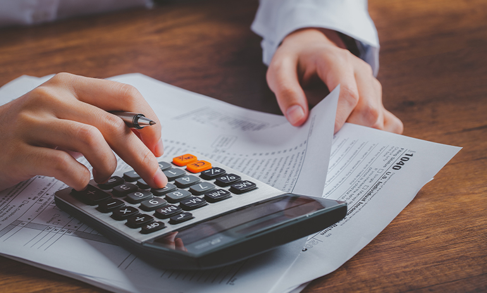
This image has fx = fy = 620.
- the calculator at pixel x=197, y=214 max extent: 6.9 inches
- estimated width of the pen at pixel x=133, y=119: 0.4 inches
